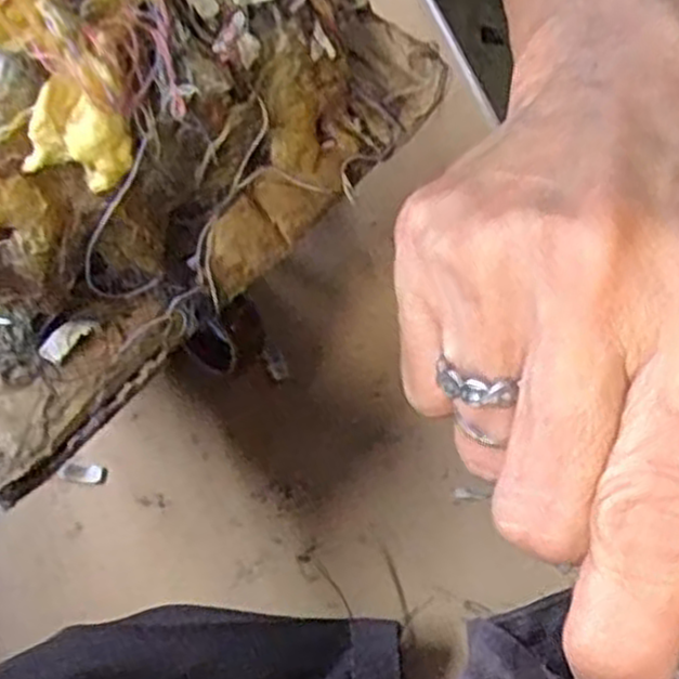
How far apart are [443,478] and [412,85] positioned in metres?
0.113

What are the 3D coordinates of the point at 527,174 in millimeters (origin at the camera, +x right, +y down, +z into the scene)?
(32, -27, 150)

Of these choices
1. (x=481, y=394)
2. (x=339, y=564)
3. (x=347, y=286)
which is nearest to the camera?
(x=481, y=394)

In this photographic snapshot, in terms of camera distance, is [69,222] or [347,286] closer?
[69,222]

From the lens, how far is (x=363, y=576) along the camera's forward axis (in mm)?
242

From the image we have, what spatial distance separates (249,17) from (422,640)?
0.164 m

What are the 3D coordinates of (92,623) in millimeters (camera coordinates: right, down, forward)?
(-68, 78, 224)

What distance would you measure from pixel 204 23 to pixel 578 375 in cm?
11.5

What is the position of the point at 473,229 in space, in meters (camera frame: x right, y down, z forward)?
(0.022, -0.018, 0.145)

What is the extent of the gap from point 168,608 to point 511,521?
0.429 feet

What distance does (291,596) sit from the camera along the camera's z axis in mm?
237

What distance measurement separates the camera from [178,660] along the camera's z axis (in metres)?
0.207

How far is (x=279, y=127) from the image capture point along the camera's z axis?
0.213 metres

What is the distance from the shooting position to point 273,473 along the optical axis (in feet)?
0.845

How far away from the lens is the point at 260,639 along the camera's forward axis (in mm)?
214

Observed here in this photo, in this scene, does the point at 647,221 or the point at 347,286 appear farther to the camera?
the point at 347,286

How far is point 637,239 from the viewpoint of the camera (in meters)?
0.127

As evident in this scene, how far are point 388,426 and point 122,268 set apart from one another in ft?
0.354

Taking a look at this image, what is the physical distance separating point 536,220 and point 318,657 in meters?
0.134

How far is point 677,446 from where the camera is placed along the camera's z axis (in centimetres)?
12.1

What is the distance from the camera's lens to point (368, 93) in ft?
0.787

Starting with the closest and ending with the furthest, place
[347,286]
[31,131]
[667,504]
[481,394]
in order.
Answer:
[667,504] → [481,394] → [31,131] → [347,286]

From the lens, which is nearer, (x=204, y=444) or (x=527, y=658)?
(x=527, y=658)
